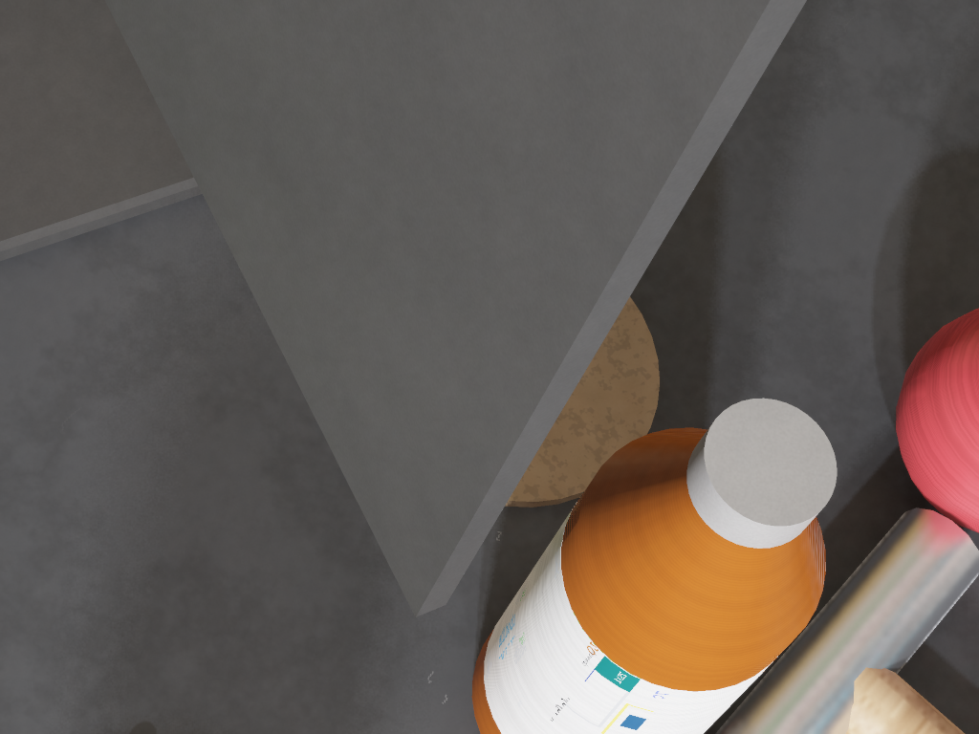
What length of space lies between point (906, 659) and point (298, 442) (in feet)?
0.582

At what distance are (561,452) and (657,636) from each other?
149mm

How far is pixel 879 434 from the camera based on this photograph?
759 mm

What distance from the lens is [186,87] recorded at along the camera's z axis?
0.617m

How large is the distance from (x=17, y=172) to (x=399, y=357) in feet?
0.690

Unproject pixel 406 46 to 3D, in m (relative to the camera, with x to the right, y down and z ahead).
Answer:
(-0.016, -0.061, 0.492)

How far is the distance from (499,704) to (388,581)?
0.054m

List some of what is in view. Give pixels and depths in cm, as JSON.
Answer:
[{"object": "bottle", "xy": [666, 582], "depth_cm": 57.9}]

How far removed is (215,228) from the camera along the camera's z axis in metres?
0.740

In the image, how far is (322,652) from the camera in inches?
27.26

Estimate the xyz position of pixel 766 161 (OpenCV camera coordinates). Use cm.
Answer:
(8.4, -6.3, 79.2)

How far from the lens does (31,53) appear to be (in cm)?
73.9

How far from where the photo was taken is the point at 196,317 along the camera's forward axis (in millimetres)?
726

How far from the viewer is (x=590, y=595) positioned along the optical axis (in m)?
0.594

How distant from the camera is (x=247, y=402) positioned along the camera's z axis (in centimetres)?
71.9

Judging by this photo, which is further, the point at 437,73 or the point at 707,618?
the point at 707,618

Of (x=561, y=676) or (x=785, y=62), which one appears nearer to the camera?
(x=561, y=676)

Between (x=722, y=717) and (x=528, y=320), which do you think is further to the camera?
(x=722, y=717)
